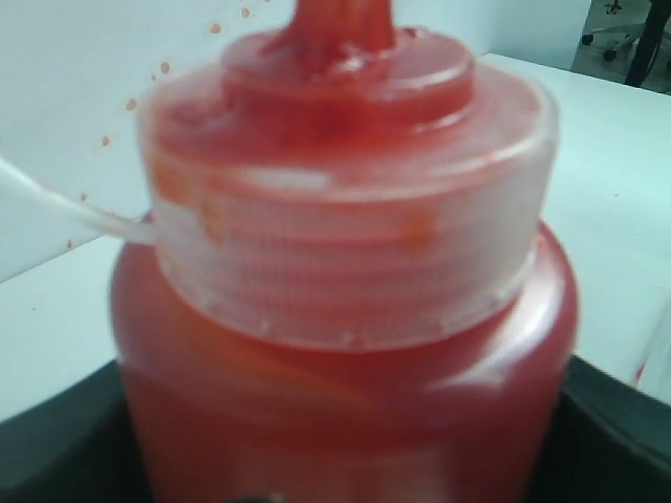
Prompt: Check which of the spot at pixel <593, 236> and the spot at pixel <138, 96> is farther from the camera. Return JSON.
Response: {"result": "spot at pixel <593, 236>"}

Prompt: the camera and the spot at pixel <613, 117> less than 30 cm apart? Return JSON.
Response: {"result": false}

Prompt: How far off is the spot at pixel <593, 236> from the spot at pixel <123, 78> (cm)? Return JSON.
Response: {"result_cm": 31.3}

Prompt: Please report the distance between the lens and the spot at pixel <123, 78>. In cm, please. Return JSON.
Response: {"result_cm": 27.8}

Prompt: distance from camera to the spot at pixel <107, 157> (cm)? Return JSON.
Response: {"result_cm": 29.6}

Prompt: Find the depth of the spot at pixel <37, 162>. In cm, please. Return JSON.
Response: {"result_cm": 26.1}

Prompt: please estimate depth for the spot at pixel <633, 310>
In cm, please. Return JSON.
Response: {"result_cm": 29.7}

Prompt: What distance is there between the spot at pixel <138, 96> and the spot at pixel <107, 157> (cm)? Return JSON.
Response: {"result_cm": 3.9}

